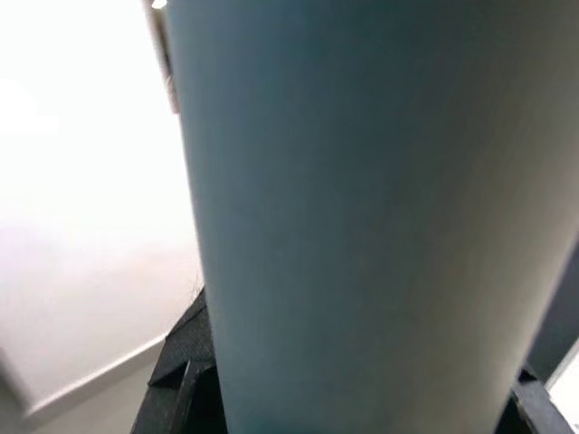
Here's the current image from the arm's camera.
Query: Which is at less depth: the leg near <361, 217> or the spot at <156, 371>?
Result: leg near <361, 217>
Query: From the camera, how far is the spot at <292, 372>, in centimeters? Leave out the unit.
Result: 5.6
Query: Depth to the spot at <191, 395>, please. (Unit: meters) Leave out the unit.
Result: 0.061
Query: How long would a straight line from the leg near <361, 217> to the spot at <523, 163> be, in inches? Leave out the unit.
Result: 0.8
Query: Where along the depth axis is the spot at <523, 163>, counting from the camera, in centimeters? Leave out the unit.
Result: 4.2
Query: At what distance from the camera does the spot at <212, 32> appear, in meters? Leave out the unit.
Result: 0.042
